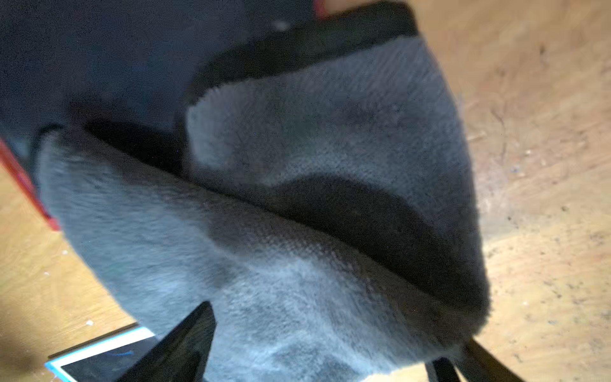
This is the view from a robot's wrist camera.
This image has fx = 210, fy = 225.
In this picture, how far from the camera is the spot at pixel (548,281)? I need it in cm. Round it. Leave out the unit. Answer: 10
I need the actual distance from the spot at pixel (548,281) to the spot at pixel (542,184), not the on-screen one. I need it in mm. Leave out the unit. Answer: 47
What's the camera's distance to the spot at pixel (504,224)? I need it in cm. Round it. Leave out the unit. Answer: 9
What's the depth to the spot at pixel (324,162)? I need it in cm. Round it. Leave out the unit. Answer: 9
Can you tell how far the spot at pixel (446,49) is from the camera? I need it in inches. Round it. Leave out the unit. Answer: 3
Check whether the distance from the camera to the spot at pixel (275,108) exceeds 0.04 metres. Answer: Yes
